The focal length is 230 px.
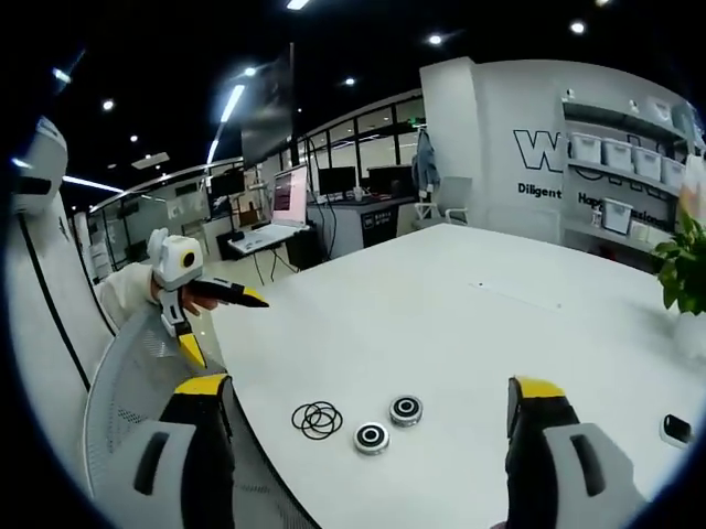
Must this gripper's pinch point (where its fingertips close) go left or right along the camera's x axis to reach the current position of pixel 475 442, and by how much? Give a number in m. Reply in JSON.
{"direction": "right", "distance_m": 0.128}

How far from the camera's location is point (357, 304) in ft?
1.730

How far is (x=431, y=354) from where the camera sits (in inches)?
14.08

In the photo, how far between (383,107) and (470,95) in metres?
1.985

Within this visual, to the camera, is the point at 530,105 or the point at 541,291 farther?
the point at 530,105

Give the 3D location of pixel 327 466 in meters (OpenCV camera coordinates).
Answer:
(-0.042, 0.223, 0.193)

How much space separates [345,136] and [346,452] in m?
4.958

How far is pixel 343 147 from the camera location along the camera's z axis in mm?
4331

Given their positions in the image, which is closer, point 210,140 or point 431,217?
point 431,217

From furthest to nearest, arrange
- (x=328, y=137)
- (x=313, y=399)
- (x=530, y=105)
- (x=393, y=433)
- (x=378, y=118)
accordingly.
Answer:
(x=328, y=137) → (x=378, y=118) → (x=530, y=105) → (x=313, y=399) → (x=393, y=433)

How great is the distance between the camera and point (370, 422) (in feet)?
0.772

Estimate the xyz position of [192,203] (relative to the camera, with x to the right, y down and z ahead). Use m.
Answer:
(-4.109, -1.612, 4.312)

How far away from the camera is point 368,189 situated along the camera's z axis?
293.7cm

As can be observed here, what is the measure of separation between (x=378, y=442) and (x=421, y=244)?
30.90 inches

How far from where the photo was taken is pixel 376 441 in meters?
0.210

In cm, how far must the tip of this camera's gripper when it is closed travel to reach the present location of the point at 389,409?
17.2

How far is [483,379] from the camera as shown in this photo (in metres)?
0.287

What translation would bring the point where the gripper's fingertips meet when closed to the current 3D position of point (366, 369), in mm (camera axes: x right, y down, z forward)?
(0, 93, 216)

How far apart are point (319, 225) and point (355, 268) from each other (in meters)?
2.103

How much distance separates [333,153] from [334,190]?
7.750 ft

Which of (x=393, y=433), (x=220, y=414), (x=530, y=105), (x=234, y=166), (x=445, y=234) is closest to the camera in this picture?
(x=220, y=414)

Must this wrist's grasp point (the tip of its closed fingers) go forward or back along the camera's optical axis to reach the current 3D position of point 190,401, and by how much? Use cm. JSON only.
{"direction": "back", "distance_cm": 6.0}

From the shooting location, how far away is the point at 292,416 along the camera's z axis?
0.263 metres

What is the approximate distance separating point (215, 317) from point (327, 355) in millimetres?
347

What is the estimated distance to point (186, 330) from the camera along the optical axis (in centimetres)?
22.3

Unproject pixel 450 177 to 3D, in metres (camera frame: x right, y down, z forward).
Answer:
(0.922, -0.992, 2.243)

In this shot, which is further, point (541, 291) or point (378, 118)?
point (378, 118)
